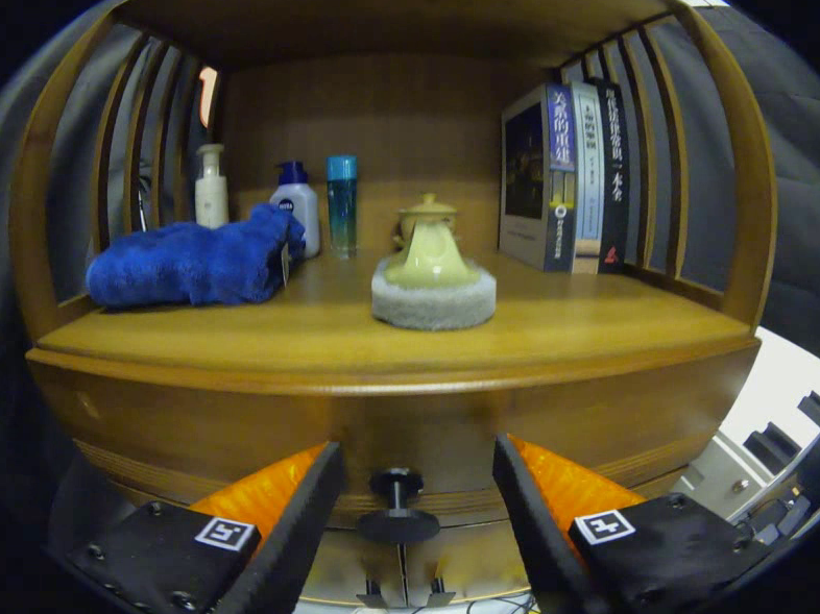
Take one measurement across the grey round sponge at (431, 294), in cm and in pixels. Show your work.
Real size ≈ 6.8 cm
Opposite edges: (371, 292), (495, 297)
Apparent size = √((495 - 371)² + (297 - 292)²) = 124 px
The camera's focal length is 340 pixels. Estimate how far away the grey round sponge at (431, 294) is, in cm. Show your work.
Distance from the camera = focal length · real size / apparent size = 340 · 6.8 / 124 = 18.6 cm
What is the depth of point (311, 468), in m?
0.112
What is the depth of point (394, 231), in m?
0.493
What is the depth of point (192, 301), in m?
0.216
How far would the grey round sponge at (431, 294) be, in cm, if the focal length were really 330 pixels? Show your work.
Distance from the camera = focal length · real size / apparent size = 330 · 6.8 / 124 = 18.1 cm
